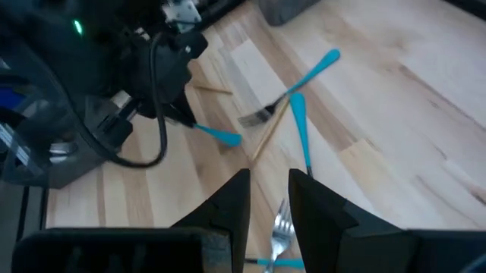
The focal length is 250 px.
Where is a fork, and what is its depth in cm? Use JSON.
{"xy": [282, 232], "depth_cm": 27.6}
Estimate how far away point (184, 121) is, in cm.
35.7
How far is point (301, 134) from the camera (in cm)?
31.7
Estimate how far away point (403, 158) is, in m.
0.259
